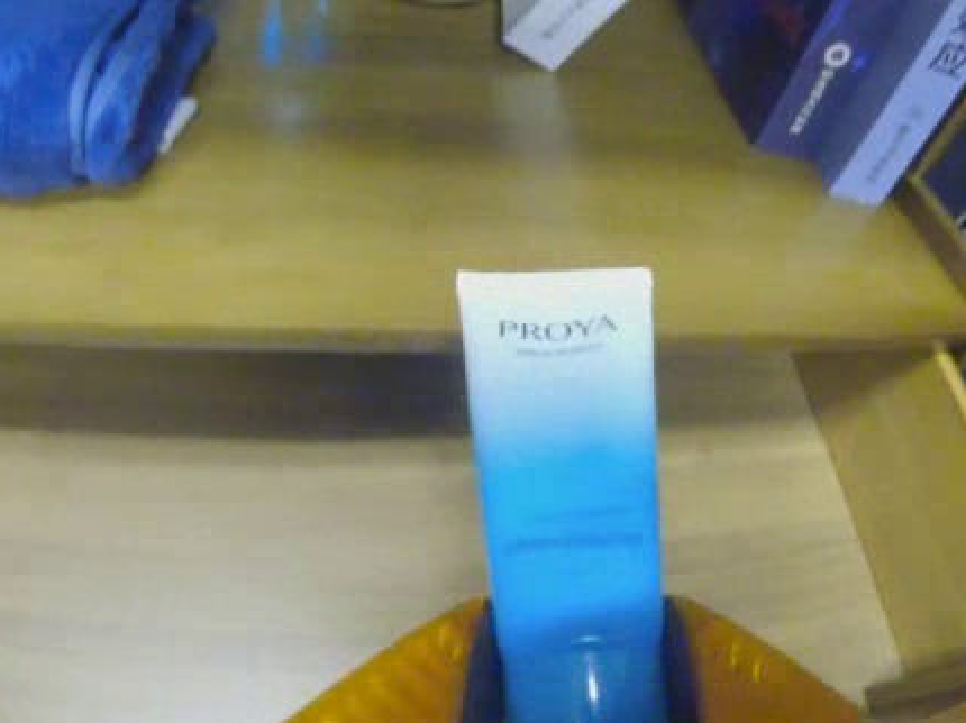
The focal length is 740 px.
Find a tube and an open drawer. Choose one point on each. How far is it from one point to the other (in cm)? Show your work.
Tube: pixel (564, 497), depth: about 14.0 cm
Open drawer: pixel (77, 553), depth: about 24.5 cm
Offset across the image: about 22.3 cm
Depth offset = 24.5 - 14.0 = 10.5 cm
Total distance = sqrt(offset across the image^2 + depth offset^2) = sqrt(22.3^2 + 10.5^2) = 24.6 cm
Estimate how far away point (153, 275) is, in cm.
21.4
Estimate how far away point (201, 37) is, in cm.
28.2
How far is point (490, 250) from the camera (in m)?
0.262
